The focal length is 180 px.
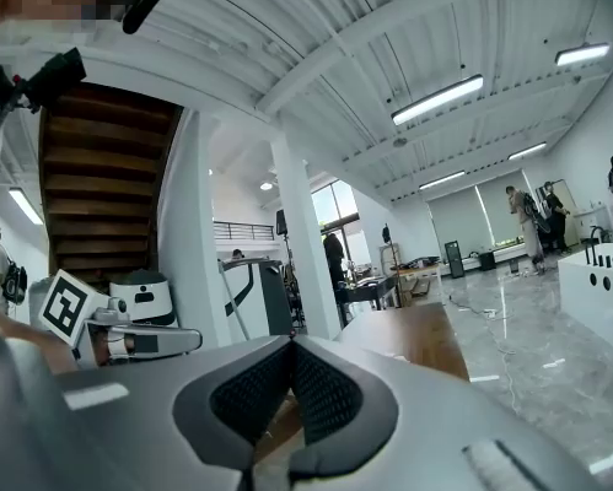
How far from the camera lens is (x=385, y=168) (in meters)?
3.781

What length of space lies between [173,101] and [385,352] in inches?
87.58

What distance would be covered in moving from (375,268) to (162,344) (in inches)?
266.21

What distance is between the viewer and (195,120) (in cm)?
132.4

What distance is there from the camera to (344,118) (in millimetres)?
2174

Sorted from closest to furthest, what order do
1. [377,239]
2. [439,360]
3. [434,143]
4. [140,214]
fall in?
[439,360], [140,214], [434,143], [377,239]

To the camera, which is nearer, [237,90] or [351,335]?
[351,335]

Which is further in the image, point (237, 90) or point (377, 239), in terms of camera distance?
point (377, 239)

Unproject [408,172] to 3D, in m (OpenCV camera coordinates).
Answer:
(2.453, -1.736, 4.010)

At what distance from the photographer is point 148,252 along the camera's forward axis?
1.990 meters

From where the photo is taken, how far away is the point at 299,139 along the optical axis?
2.060m

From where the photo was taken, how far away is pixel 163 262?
1.969 meters

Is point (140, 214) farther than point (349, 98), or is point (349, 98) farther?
point (349, 98)

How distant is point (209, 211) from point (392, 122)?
253.5 centimetres

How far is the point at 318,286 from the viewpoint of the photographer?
1.592 metres

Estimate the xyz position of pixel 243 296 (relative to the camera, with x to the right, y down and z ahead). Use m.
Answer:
(-0.547, 0.451, 1.540)

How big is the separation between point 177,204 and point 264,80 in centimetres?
149.6

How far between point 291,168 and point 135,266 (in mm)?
2393

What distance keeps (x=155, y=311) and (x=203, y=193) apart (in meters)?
1.101

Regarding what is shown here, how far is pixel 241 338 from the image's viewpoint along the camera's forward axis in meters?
1.414

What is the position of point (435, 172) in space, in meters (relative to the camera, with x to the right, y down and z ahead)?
(3.141, -1.754, 3.873)

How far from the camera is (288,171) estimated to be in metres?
1.808

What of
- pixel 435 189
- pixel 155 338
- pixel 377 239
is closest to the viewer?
pixel 155 338
